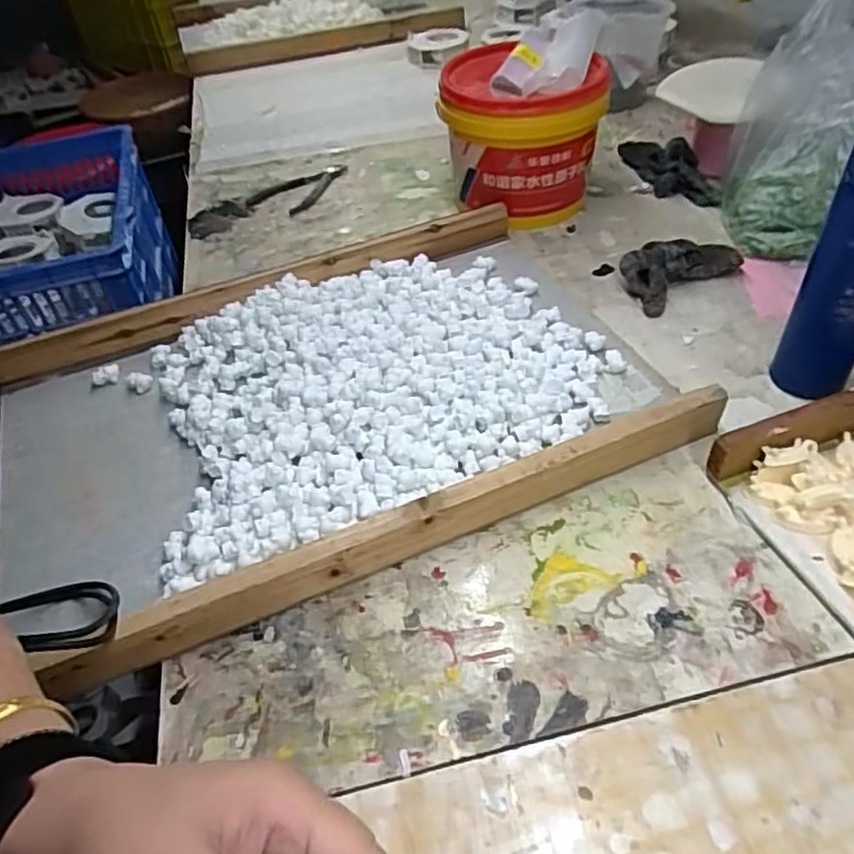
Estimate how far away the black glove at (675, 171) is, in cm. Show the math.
Edges: (618, 145), (719, 205)
Real size ≈ 15.9 cm
Apparent size = sqrt((719 - 618)^2 + (205 - 145)^2) = 117 px
Focal length ≈ 670 px
Depth = focal length * real size / apparent size = 670 * 15.9 / 117 = 91.1 cm
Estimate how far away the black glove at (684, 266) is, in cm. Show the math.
Edges: (641, 307), (739, 252)
Real size ≈ 12.4 cm
Apparent size = sqrt((739 - 641)^2 + (307 - 252)^2) = 112 px
Depth = focal length * real size / apparent size = 670 * 12.4 / 112 = 74.2 cm
